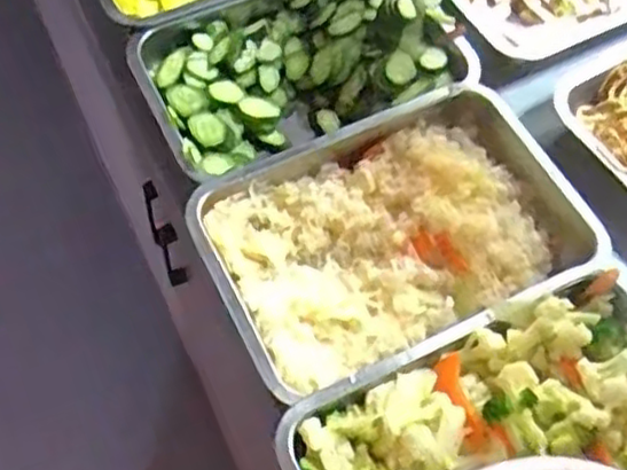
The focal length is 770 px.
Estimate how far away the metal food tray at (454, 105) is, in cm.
64.8
